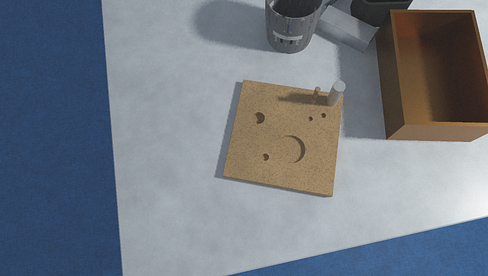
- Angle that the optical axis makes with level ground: 71 degrees
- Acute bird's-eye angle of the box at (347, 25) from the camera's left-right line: 34 degrees
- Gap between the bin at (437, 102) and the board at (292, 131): 62 mm
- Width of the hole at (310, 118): 8 mm
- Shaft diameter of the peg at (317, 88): 8 mm
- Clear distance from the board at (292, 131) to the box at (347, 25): 91 mm
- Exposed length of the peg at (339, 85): 51 mm
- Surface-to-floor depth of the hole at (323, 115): 5 mm
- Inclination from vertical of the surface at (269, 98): 90 degrees
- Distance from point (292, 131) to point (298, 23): 158 mm
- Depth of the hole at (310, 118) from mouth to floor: 4 mm
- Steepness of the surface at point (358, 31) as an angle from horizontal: 0 degrees
